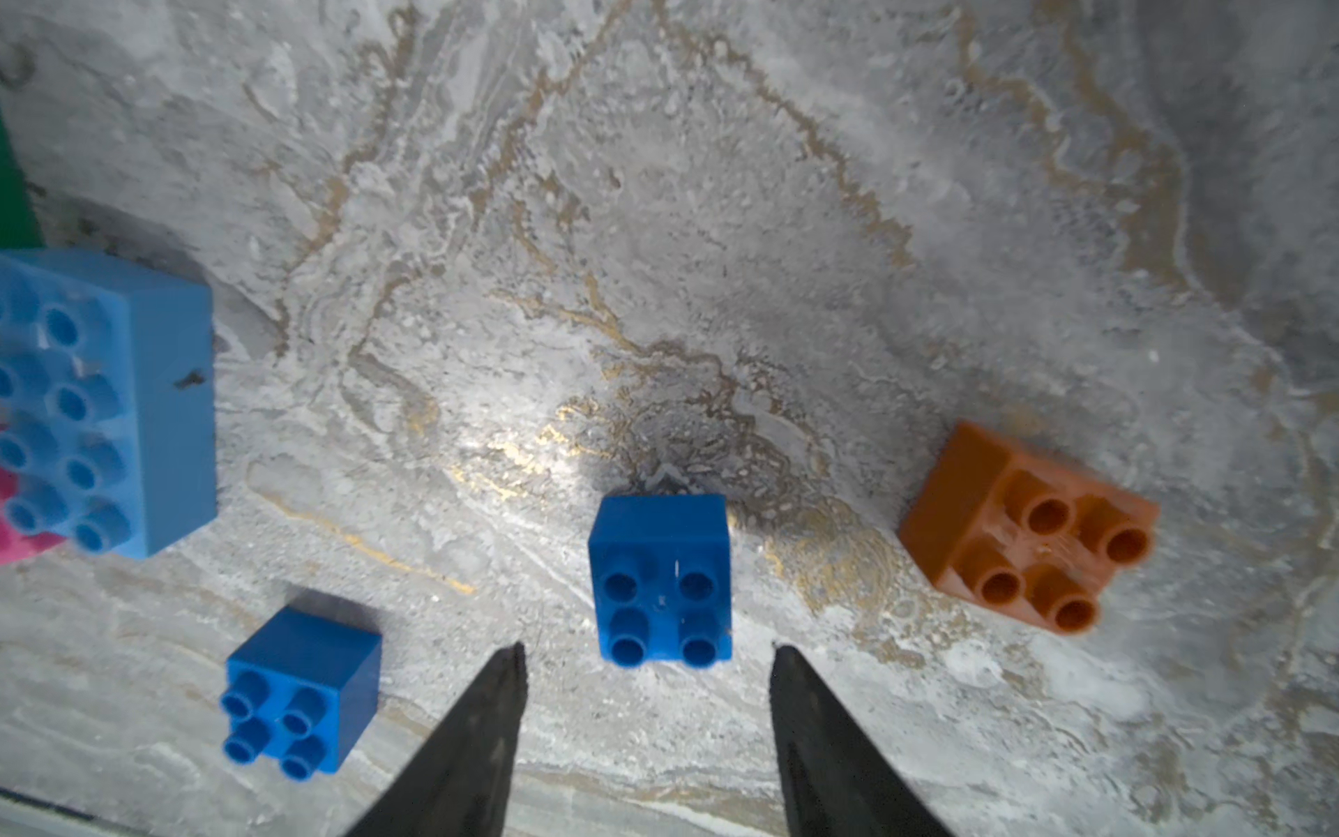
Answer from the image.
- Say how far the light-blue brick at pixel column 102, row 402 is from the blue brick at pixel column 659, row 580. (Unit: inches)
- 5.1 inches
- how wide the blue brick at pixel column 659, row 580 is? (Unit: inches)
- 1.2 inches
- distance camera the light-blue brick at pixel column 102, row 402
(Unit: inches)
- 4.1 inches
